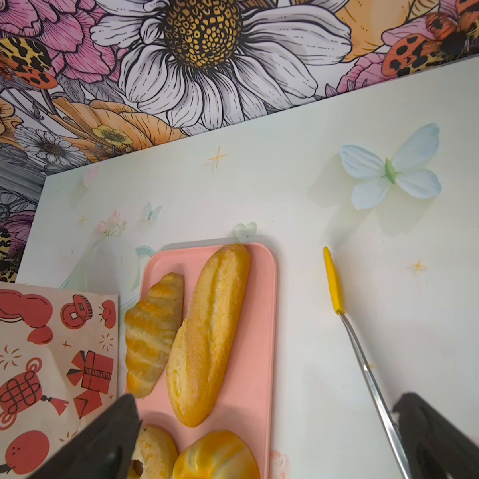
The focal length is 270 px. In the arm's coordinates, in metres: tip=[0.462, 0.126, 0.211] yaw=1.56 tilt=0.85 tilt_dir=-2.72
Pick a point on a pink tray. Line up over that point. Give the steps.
Pink tray: at (241, 413)
Going straight down, the gripper lands at: (356, 361)
Gap right in the image ~ -0.128 m
Gap up in the image ~ -0.055 m
Image right, in the arm's axes = (cos(yaw), sin(yaw)) = (cos(1.56), sin(1.56)) = (0.011, 1.000)
Image up, in the arm's axes = (-sin(yaw), cos(yaw)) = (-1.000, 0.011)
Move = gap right * image right + gap up * image up = -0.128 * (0.011, 1.000) + (-0.055) * (-1.000, 0.011) = (0.054, -0.129) m
Goal = tip + move = (0.462, 0.126) + (0.054, -0.129) = (0.516, -0.003) m
Length of the move = sqrt(0.054**2 + (-0.129)**2) = 0.140 m
Lined up before the move (within 0.02 m)? 0.140 >= 0.02, so no
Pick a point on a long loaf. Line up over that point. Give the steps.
Long loaf: at (199, 355)
Going straight down, the gripper lands at: (356, 361)
Gap right in the image ~ -0.160 m
Gap up in the image ~ 0.003 m
Image right, in the arm's axes = (cos(yaw), sin(yaw)) = (cos(1.56), sin(1.56)) = (0.011, 1.000)
Image up, in the arm's axes = (-sin(yaw), cos(yaw)) = (-1.000, 0.011)
Move = gap right * image right + gap up * image up = -0.160 * (0.011, 1.000) + 0.003 * (-1.000, 0.011) = (-0.005, -0.160) m
Goal = tip + move = (0.462, 0.126) + (-0.005, -0.160) = (0.457, -0.034) m
Length of the move = sqrt((-0.005)**2 + (-0.160)**2) = 0.160 m
Lined up before the move (within 0.02 m)? 0.160 >= 0.02, so no
